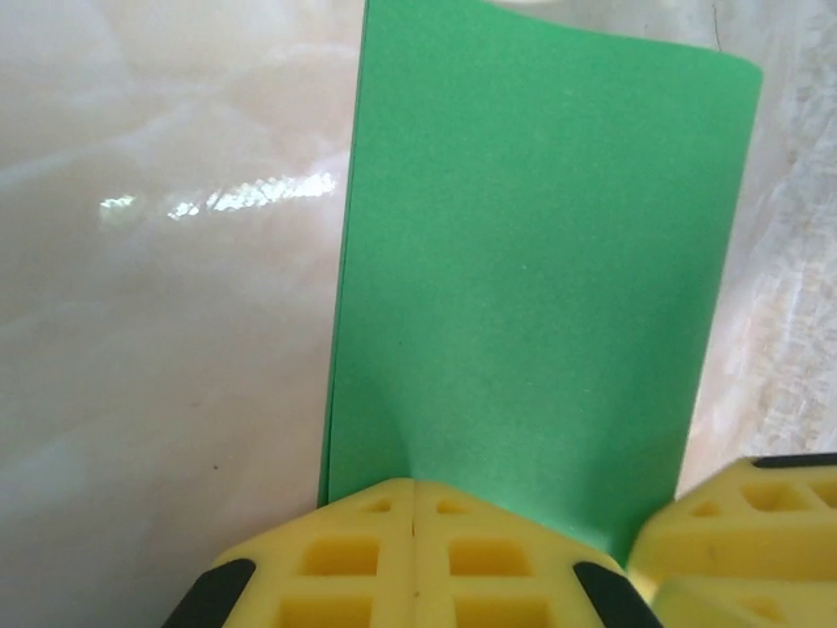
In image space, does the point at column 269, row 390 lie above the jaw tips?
Yes.
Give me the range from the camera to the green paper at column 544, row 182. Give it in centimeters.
9.6 centimeters, roughly.
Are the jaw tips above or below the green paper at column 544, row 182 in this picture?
The jaw tips appear below the green paper at column 544, row 182 in the picture.
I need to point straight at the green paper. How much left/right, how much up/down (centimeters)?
Slide 2.4 centimeters to the right and 5.2 centimeters up.
